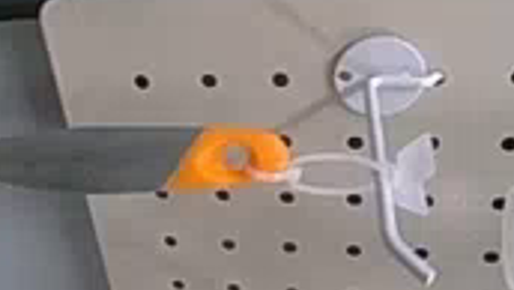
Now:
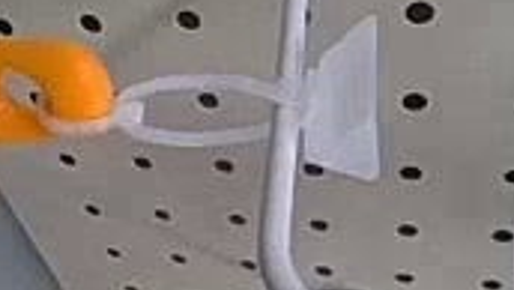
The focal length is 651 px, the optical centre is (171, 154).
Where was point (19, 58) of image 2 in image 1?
[241, 143]
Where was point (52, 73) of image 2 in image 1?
[258, 145]
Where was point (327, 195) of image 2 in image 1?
[359, 272]
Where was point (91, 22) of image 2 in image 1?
hidden
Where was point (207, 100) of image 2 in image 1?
[285, 197]
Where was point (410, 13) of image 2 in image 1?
hidden
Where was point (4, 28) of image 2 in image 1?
hidden
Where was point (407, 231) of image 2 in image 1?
out of view
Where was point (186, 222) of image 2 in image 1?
out of view
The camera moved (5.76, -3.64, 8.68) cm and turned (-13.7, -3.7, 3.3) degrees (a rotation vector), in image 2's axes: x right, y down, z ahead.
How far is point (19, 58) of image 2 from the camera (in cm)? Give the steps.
In image 1: (241, 143)
Lens distortion: small
Corrected for the turn = (241, 143) rotated by (13.7, 3.7, -3.3) degrees = (282, -23)
Parallax in x = 282 - 19 = 263 px
Pixels from centre = 282 - 171 = 111 px
Depth = (focal length * move right - pixels from centre * move ahead) / parallax = (651 * 5.76 - 111 * 8.68) / 263 = (3749.76 - 963.48) / 263 = 2786.28 / 263 = 10.6 cm
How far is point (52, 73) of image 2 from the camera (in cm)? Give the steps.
In image 1: (258, 145)
Lens distortion: small
Corrected for the turn = (258, 145) rotated by (13.7, 3.7, -3.3) degrees = (300, -22)
Parallax in x = 300 - 52 = 248 px
Pixels from centre = 300 - 171 = 129 px
Depth = (focal length * move right - pixels from centre * move ahead) / parallax = (651 * 5.76 - 129 * 8.68) / 248 = (3749.76 - 1119.72) / 248 = 2630.04 / 248 = 10.6 cm
